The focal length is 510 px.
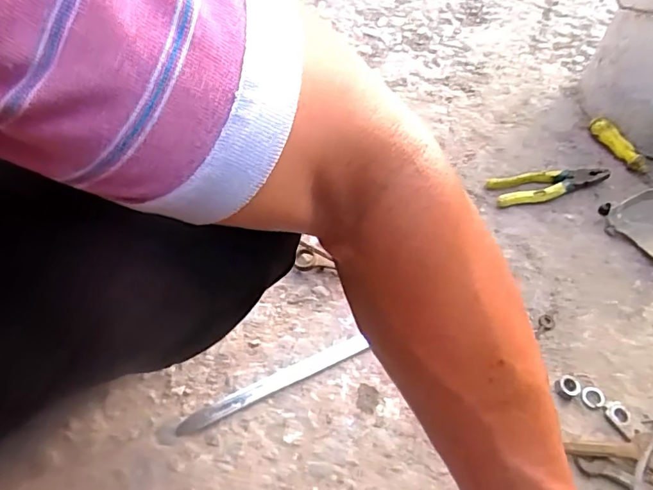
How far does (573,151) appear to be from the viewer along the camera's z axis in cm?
84.3

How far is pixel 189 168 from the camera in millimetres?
167

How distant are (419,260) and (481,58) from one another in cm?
88.8

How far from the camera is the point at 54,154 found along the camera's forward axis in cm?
16.6

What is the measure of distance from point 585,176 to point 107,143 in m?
0.80

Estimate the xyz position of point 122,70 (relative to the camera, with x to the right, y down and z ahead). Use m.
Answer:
(-0.059, -0.051, 0.147)

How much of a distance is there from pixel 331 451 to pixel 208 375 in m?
0.16

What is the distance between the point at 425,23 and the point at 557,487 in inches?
38.82

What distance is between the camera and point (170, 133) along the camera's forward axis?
0.521 ft

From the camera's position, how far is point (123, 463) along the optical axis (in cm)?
52.9

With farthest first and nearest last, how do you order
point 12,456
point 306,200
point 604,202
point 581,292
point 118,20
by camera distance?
point 604,202, point 581,292, point 12,456, point 306,200, point 118,20

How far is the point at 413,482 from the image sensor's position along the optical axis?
1.756 feet

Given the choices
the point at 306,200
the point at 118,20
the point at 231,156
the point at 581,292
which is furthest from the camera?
the point at 581,292

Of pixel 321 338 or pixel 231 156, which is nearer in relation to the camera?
pixel 231 156

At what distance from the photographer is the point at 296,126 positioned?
7.10 inches

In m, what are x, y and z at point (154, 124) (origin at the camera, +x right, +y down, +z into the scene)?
(-0.053, -0.037, 0.156)

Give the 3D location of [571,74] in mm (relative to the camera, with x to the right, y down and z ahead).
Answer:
(468, -326, 965)

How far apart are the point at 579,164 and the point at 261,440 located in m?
0.65

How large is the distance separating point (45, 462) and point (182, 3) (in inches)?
21.09

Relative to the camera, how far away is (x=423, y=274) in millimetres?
215

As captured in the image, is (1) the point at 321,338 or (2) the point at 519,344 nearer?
(2) the point at 519,344

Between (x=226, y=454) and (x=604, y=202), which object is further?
(x=604, y=202)

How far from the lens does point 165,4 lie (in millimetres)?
151
